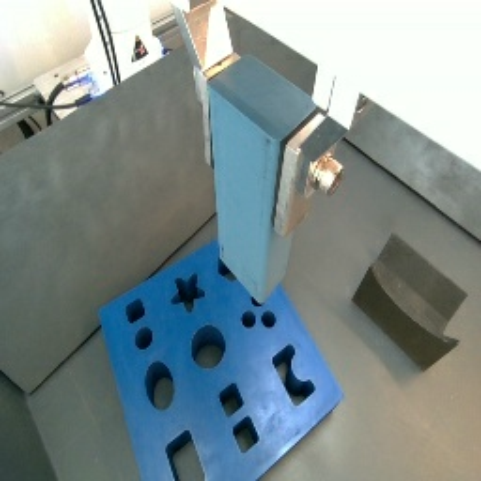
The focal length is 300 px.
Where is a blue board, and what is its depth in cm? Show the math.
Position in the image: (271, 384)
Edges: (127, 422), (301, 322)
Size in pixels = sqrt((301 - 127)**2 + (422 - 322)**2) = 201 px
Actual size ~ 22.7 cm
Depth = focal length * actual size / size in pixels = 300 * 22.7 / 201 = 33.9 cm
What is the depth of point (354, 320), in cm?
44.0
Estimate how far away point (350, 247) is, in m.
0.501
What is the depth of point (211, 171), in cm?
51.3
